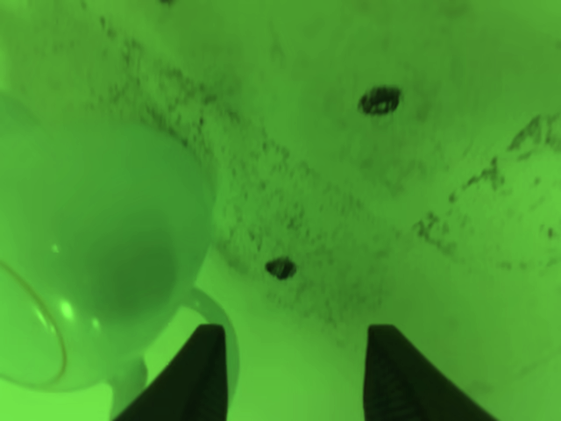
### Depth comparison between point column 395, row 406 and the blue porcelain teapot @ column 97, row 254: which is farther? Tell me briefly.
The blue porcelain teapot @ column 97, row 254 lies farther out.

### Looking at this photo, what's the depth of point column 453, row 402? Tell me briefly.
It's about 87 millimeters away.

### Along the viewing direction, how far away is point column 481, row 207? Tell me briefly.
About 147 millimeters.

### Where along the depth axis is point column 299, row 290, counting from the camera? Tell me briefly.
The depth is 188 millimeters.

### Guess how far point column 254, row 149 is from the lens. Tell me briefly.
Estimated at 165 millimeters.

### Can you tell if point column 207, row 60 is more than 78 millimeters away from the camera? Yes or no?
yes

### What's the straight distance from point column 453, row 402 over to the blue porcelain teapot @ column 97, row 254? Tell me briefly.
They're about 91 millimeters apart.

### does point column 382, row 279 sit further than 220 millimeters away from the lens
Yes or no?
no

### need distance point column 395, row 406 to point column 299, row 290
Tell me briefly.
About 92 millimeters.

